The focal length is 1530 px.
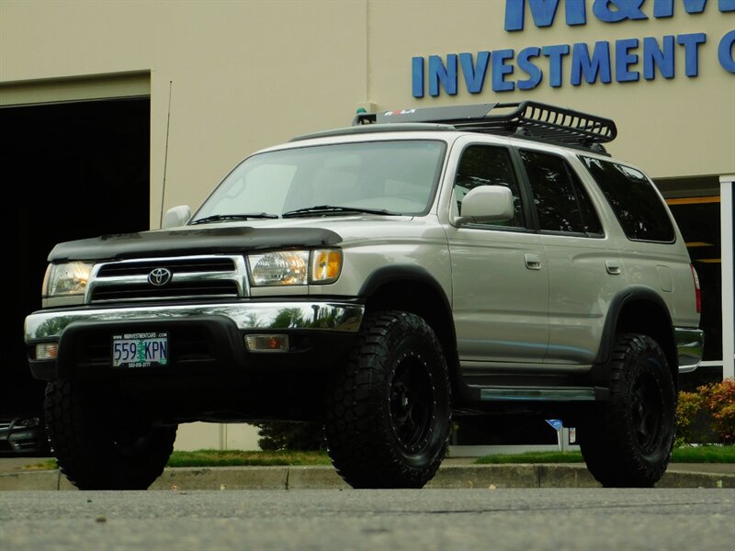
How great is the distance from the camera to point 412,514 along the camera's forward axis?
16.6ft

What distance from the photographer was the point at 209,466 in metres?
14.0

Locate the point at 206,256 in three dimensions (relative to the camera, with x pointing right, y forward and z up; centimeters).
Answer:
(-78, 741, 9)

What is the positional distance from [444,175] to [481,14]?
387 inches

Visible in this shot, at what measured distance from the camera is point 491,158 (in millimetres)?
8922

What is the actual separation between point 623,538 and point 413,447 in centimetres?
323

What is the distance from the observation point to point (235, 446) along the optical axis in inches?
717

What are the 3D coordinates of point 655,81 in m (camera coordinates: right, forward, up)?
(3.20, 16.94, 2.16)

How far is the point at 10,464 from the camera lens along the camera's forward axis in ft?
57.0

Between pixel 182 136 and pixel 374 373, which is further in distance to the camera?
pixel 182 136

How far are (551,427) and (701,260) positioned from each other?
2576mm

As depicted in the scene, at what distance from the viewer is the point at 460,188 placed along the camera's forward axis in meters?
8.52

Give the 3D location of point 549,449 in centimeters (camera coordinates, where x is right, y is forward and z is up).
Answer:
(209, 1747, -199)

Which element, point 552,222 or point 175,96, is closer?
point 552,222

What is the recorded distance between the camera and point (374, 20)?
18.4 meters

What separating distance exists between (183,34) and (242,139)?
1690mm

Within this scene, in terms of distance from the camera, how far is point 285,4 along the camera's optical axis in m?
18.9

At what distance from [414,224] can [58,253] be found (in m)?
1.87

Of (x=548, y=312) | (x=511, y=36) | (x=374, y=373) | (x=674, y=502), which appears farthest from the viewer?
(x=511, y=36)

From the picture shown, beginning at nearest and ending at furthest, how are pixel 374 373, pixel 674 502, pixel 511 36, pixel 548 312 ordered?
1. pixel 674 502
2. pixel 374 373
3. pixel 548 312
4. pixel 511 36

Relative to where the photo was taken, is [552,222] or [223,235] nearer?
[223,235]

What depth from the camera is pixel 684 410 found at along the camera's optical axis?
15.5 meters

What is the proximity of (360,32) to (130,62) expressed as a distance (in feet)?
10.7
